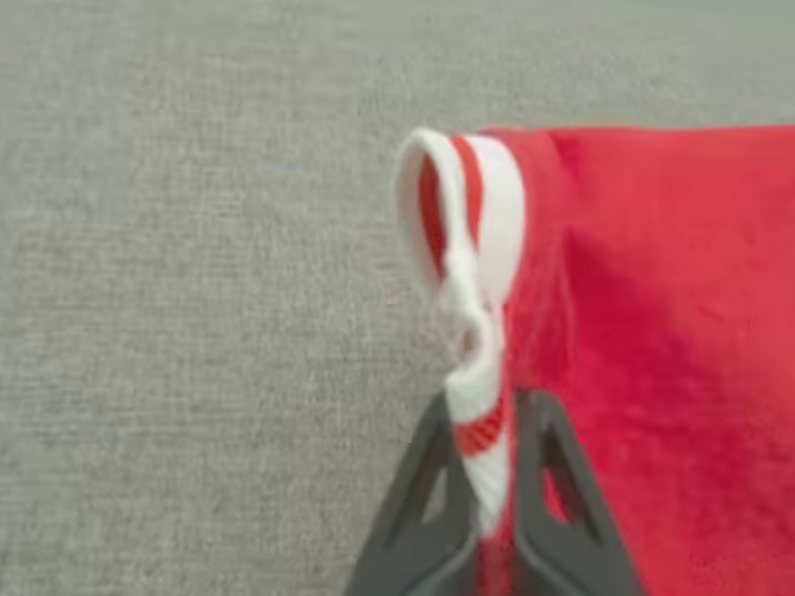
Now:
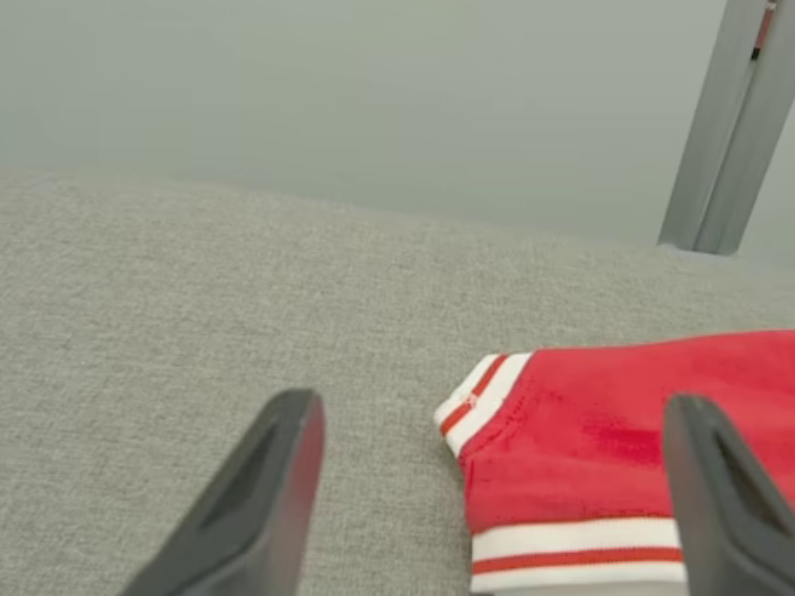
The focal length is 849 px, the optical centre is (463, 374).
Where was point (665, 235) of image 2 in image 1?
out of view
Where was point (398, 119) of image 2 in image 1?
out of view
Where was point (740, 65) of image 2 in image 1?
out of view
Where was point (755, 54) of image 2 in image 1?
out of view
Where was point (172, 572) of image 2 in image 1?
on the gripper
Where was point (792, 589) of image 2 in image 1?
on the gripper
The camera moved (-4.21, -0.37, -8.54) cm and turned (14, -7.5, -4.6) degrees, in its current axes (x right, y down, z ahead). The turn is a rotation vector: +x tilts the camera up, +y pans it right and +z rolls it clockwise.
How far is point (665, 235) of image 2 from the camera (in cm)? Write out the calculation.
Match in image 1: out of view, so can't triangulate
Estimated depth ~ 74.8 cm
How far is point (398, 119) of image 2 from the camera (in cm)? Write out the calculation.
Match in image 1: out of view, so can't triangulate
Estimated depth ~ 69.7 cm
